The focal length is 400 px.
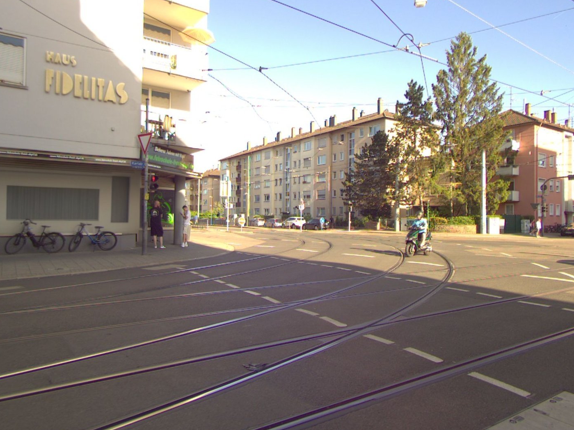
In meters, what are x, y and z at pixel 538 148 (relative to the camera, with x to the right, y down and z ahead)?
(28.58, -7.33, 47.98)

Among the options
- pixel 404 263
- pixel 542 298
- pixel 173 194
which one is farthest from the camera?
pixel 173 194

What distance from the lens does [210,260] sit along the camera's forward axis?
11418 millimetres

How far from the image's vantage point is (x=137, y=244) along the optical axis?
15630 millimetres

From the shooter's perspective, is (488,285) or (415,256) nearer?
(488,285)

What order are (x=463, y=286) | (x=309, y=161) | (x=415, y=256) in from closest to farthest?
(x=463, y=286)
(x=415, y=256)
(x=309, y=161)

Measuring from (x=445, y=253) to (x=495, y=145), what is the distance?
3973cm

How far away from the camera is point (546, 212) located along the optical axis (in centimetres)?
4931

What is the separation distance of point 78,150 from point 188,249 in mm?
4969

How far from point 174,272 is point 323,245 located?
31.4ft

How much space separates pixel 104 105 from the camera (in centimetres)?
1329

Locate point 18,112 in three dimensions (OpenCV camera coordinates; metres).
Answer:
(-8.23, -3.03, 11.81)

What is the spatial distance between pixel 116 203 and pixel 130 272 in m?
6.99

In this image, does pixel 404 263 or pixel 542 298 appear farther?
pixel 404 263

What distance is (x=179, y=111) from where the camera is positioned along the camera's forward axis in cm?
1784

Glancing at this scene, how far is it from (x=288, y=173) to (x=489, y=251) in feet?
197

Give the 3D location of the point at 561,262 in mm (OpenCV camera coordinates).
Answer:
(8396, 1411, 13020)

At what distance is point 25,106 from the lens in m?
11.9

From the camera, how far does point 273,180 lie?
79642 mm

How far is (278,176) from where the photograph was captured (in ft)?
258

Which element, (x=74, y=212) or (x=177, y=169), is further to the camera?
(x=177, y=169)

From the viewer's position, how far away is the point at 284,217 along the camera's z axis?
59.5 meters

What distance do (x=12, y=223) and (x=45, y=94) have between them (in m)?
4.37
